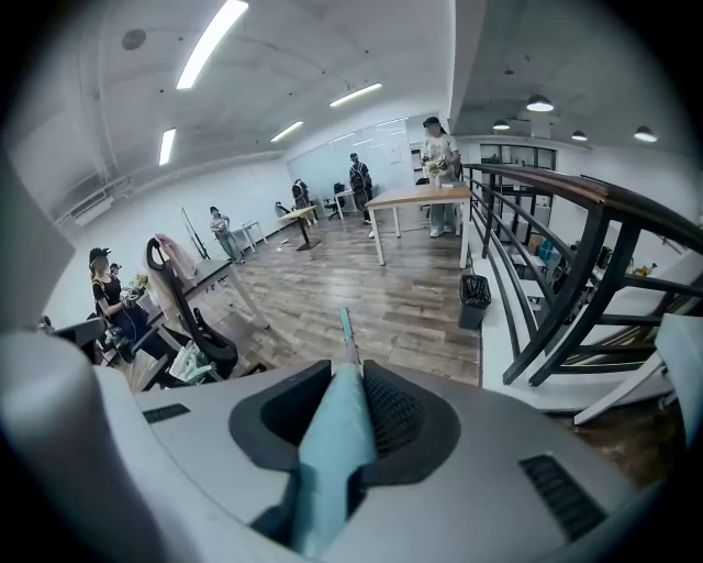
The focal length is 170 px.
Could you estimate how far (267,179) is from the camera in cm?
509.1

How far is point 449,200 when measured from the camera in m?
1.258

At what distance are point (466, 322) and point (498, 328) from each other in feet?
0.724

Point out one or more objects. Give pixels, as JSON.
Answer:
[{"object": "broom handle", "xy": [335, 441]}]

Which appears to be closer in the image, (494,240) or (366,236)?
(494,240)

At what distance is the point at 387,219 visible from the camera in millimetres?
3616

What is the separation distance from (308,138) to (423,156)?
463.7 centimetres

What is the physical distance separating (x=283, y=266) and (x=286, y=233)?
9.219 ft

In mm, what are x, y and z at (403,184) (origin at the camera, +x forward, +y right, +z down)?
(4204, 1506, -2712)

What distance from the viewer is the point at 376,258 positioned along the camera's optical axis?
221.7 cm

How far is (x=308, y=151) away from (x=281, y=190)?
1.765m

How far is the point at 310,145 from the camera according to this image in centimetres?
461.0

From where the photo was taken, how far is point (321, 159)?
4766mm

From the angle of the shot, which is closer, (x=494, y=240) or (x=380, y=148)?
(x=494, y=240)

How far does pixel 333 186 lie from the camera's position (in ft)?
16.883

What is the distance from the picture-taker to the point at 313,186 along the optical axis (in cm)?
546.7

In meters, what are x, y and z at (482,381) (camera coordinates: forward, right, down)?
(0.673, 0.713, 0.545)

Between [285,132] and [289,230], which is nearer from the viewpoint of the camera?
[285,132]
